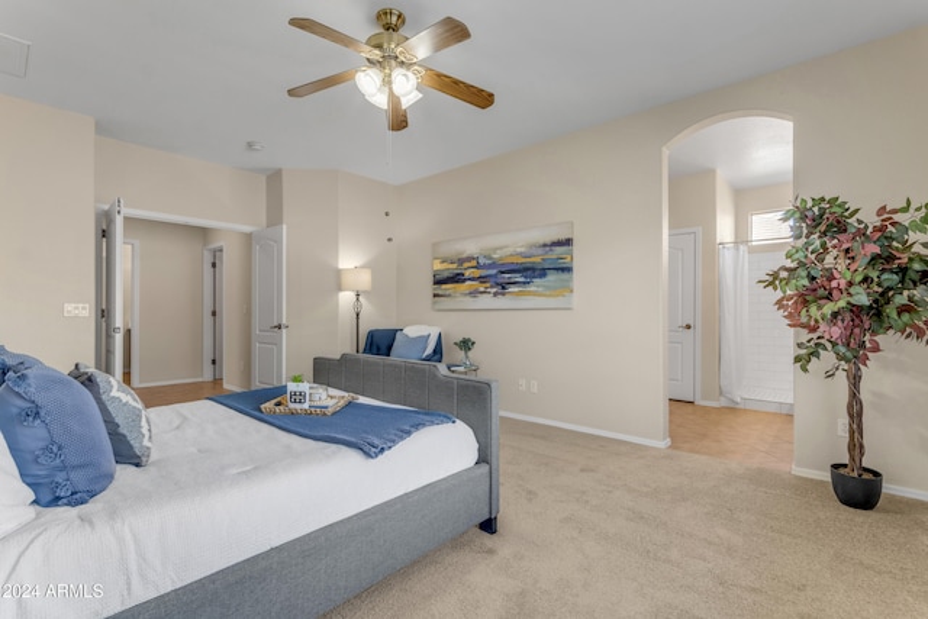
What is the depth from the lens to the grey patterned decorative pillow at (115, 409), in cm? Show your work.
Opposite edges: (83, 363), (139, 467)
True span across the view ≈ 42.2 cm
Apparent span = sqrt((139 - 83)^2 + (467 - 363)^2) = 118 px
Focal length ≈ 450 px
Depth = focal length * true span / apparent span = 450 * 42.2 / 118 = 160.9 cm
